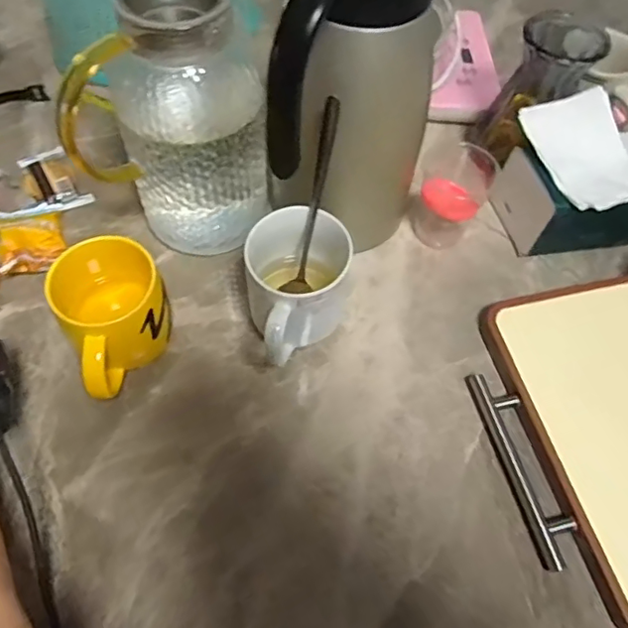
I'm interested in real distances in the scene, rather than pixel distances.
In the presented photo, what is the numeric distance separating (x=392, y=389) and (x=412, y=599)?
0.506 feet

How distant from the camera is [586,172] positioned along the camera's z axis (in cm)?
49.1

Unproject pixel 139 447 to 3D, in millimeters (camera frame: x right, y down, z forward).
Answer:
(-136, 104, 430)

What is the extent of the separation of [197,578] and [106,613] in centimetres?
6.2

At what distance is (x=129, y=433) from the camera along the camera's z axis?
17.20 inches

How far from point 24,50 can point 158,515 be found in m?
0.582

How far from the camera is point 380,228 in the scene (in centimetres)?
53.5

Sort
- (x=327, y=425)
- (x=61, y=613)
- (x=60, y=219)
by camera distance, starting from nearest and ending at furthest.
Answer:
(x=61, y=613) → (x=327, y=425) → (x=60, y=219)

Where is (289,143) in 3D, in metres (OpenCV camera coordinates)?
(-0.017, -0.118, 0.379)

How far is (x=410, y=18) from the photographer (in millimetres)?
364

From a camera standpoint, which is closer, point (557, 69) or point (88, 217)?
point (557, 69)

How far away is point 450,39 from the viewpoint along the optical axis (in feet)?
1.984

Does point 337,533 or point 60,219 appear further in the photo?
point 60,219

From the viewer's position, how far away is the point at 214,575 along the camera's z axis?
0.391 meters

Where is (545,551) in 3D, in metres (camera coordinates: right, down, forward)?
(0.165, 0.169, 0.400)

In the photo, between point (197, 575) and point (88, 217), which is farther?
point (88, 217)

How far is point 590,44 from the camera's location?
1.639ft

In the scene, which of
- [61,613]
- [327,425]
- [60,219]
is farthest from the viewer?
[60,219]

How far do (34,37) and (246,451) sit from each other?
58.8 centimetres

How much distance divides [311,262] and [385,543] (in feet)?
0.728

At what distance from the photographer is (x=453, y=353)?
48.3cm

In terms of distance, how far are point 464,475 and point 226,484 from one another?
0.183 m

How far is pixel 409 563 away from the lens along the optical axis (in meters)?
0.401
